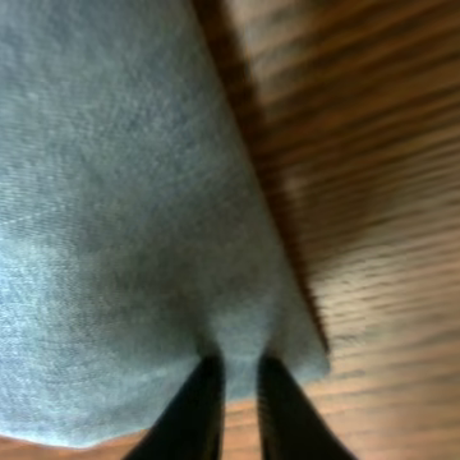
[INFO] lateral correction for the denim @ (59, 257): Left.
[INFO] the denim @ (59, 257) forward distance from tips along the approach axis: 0.7 centimetres.
